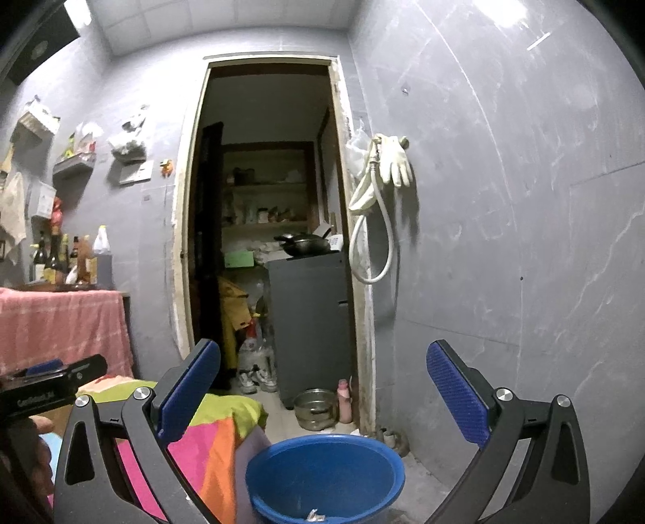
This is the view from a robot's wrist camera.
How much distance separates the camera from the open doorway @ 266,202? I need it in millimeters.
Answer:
~2174 millimeters
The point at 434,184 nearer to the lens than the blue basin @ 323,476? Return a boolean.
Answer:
false
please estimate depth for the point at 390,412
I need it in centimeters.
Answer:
~94.1 centimeters
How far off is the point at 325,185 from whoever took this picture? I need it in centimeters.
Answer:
~204.0 centimeters
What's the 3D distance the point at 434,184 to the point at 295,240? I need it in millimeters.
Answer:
~1000 millimeters
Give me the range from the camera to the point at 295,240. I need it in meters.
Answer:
~1.509 meters
